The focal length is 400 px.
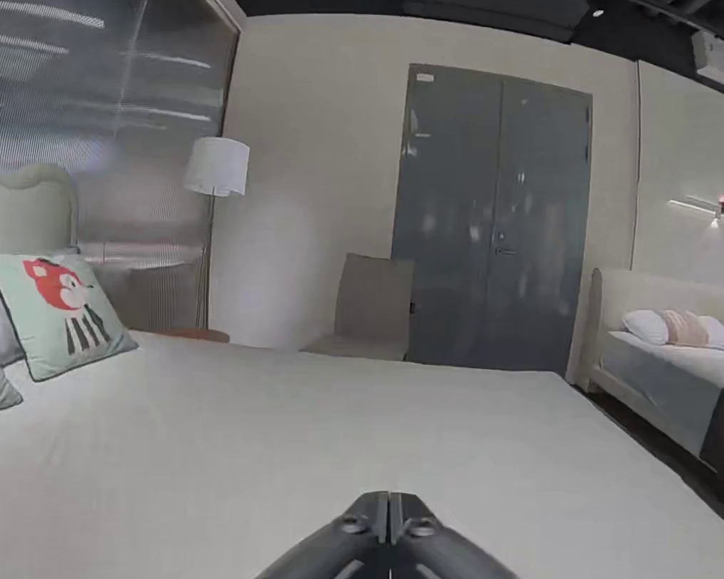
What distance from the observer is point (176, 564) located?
36.6 cm

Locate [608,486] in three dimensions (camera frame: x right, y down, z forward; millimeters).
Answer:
(437, 348, 573)

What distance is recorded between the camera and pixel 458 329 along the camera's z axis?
289.1cm

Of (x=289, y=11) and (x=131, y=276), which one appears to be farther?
(x=289, y=11)

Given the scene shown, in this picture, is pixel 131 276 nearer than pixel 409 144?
Yes

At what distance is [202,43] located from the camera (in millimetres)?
2383

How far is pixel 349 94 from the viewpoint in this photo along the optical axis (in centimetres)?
280.3

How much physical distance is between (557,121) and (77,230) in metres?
3.151

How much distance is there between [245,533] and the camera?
1.458 feet

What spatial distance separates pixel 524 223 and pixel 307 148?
5.510 ft

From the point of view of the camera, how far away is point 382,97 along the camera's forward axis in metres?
2.788

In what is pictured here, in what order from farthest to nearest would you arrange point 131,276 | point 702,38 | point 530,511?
point 702,38
point 131,276
point 530,511

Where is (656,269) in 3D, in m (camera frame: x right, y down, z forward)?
(2.342, -0.201, 2.660)

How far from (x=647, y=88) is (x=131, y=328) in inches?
162.88

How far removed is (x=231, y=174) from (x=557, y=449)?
211.8 cm

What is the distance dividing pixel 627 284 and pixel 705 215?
3.731ft

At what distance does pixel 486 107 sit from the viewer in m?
2.732

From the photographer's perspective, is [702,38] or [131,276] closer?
[131,276]

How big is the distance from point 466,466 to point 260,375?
2.102 feet

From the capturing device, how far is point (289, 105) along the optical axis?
9.325 feet

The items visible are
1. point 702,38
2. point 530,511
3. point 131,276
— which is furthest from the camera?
point 702,38

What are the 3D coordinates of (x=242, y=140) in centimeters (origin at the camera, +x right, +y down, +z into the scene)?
(-91.2, -113.2, 288.0)

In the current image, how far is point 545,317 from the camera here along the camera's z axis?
283.5 cm
